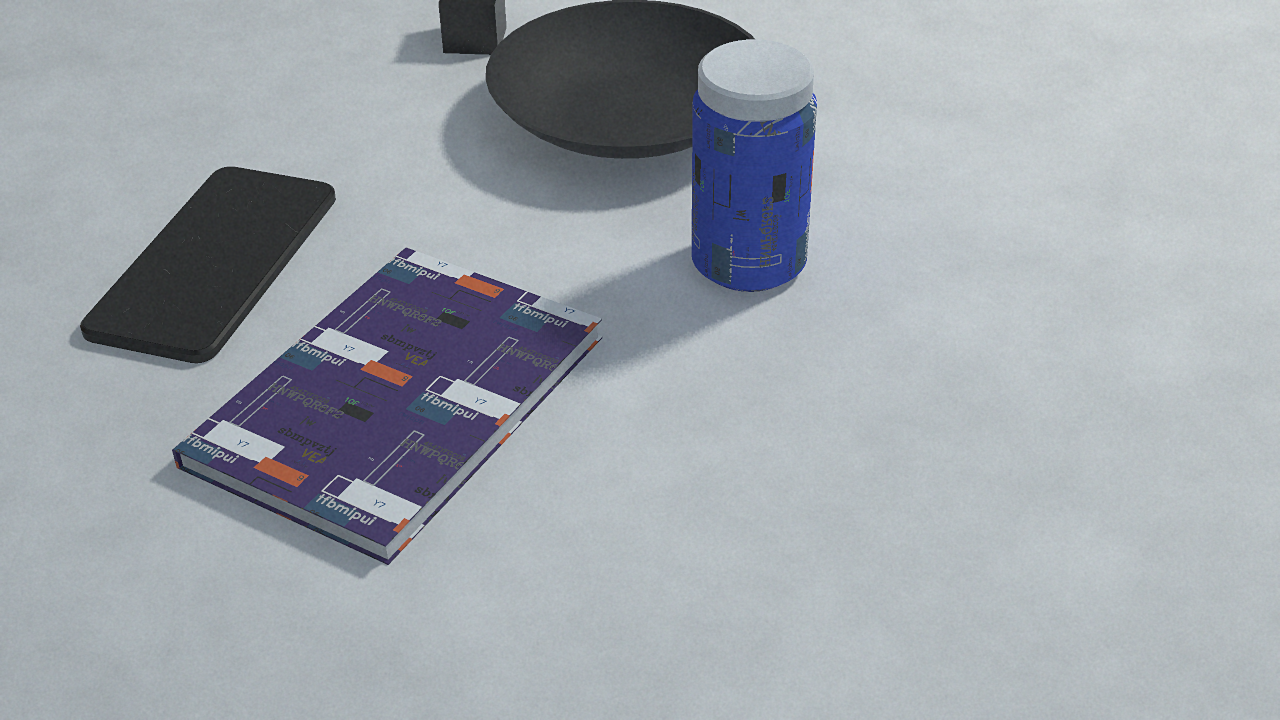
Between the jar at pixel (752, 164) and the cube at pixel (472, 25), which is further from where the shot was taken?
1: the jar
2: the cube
2
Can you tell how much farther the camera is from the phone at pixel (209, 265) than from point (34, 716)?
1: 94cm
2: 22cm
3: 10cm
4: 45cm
2
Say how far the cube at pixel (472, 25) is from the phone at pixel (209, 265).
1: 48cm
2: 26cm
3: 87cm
2
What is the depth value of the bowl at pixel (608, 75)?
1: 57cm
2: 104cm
2
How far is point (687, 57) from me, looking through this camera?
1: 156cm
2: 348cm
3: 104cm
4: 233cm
3
